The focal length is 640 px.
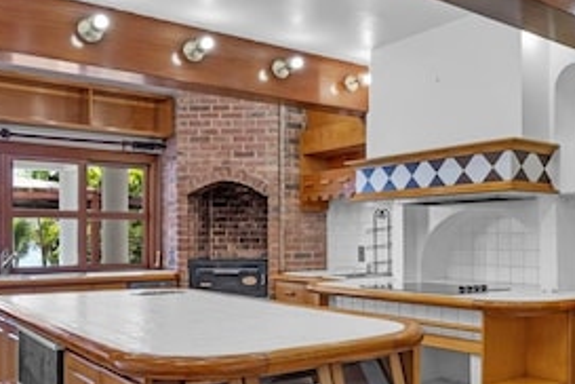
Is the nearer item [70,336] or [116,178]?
[70,336]

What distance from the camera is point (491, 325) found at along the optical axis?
2.98 metres

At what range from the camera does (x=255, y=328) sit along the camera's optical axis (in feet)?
7.26

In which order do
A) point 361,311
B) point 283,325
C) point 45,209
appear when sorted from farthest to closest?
point 45,209 → point 361,311 → point 283,325

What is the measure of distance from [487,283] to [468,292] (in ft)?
1.92

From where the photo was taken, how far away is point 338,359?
1.95 metres

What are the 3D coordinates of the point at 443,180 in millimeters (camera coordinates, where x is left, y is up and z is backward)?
(-918, 67, -3659)

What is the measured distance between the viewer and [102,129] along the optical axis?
590cm

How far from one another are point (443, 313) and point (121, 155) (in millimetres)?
3842

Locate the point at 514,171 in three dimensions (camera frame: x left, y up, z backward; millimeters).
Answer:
(-1200, 106, -3242)

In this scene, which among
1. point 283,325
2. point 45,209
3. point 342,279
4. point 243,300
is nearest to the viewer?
point 283,325

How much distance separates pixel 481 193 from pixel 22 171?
13.5ft

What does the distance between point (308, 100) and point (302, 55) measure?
0.99 feet

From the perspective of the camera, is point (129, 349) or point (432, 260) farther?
point (432, 260)

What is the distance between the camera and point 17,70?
5.40 metres

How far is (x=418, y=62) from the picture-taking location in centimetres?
404

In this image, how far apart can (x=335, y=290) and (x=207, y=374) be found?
2223 mm

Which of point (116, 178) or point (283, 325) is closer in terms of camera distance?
point (283, 325)

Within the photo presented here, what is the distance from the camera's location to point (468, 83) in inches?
145

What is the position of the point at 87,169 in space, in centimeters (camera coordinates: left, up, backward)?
(173, 18, -612)

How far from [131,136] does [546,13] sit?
4267mm

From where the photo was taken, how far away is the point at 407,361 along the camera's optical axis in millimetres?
2207

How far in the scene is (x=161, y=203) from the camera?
20.7 ft
